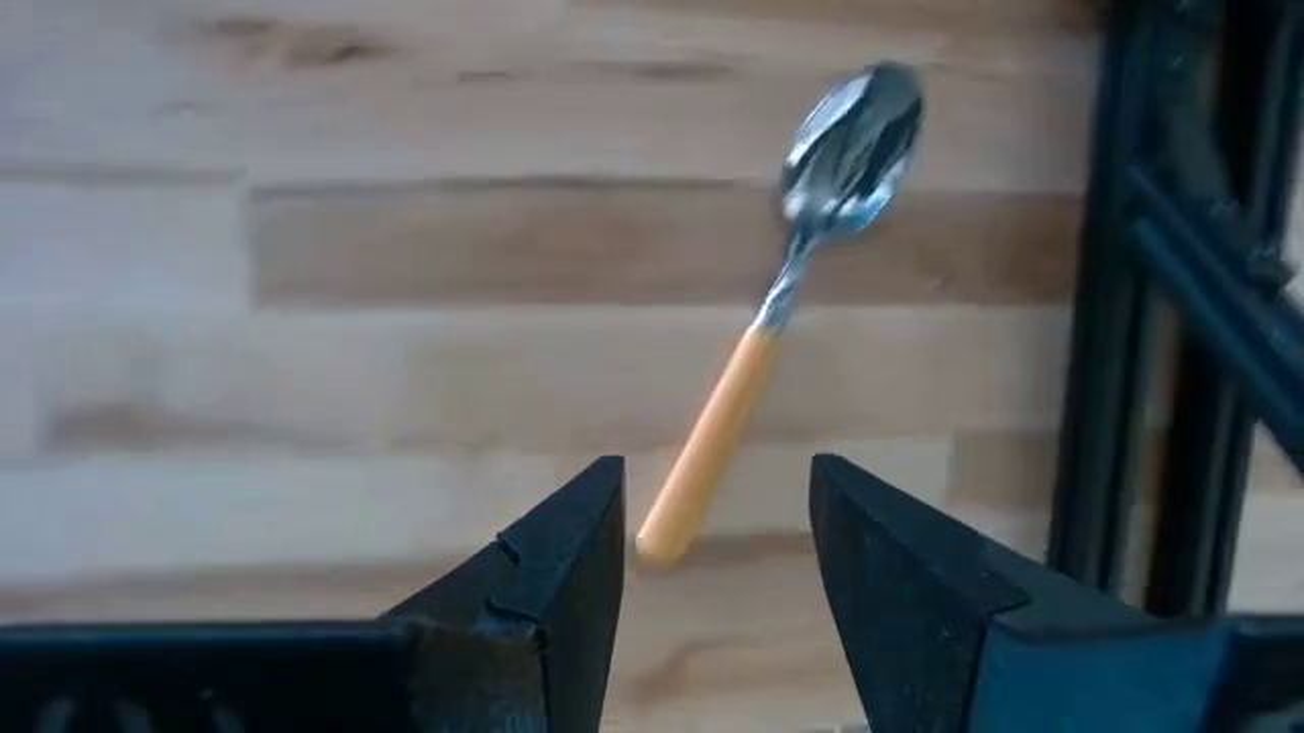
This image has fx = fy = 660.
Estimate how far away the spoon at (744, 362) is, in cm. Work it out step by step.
True size ≈ 20.8 cm
Edge pixels: (646, 561), (894, 64)
Size in the image = √((894 − 646)² + (561 − 64)²) = 555 px
Depth = focal length × true size / size in the image = 660 × 20.8 / 555 = 24.7 cm
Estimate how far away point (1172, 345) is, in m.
0.27
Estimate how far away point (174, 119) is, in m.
0.20
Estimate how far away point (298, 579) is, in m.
0.23
